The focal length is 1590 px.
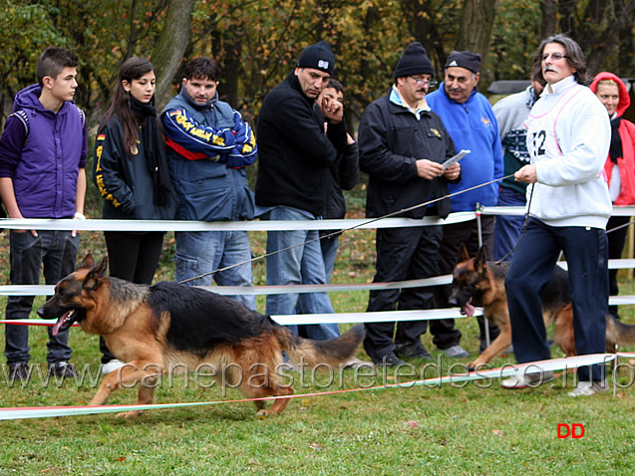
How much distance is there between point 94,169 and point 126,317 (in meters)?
2.21

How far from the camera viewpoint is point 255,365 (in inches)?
390

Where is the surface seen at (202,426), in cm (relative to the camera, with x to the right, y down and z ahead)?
(-69, 114, 958)

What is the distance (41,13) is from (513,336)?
16279 millimetres

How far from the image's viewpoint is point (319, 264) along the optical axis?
43.8 feet

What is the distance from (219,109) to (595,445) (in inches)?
199

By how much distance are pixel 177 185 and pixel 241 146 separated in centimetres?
59

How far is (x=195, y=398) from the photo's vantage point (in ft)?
36.3

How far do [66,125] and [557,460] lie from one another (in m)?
5.10

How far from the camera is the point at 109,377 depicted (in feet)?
31.0

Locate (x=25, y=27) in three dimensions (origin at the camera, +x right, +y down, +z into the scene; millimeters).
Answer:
(-4959, -3580, 26952)

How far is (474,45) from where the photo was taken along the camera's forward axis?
29.4 m

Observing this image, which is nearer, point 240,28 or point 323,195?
point 323,195

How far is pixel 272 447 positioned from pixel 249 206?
14.3 ft

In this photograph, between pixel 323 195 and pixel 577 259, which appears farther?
pixel 323 195

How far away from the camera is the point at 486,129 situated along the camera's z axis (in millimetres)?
14493

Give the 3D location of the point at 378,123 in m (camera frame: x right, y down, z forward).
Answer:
(0.51, -0.96, 13.33)

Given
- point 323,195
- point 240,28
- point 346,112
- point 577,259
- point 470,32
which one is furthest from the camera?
point 346,112

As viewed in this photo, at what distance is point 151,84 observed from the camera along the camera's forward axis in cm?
1190

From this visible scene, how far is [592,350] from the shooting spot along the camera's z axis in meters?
11.1

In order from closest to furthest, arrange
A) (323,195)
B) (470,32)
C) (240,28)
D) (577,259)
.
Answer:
1. (577,259)
2. (323,195)
3. (470,32)
4. (240,28)

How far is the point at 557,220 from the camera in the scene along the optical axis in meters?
10.9

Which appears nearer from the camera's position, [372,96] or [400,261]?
[400,261]
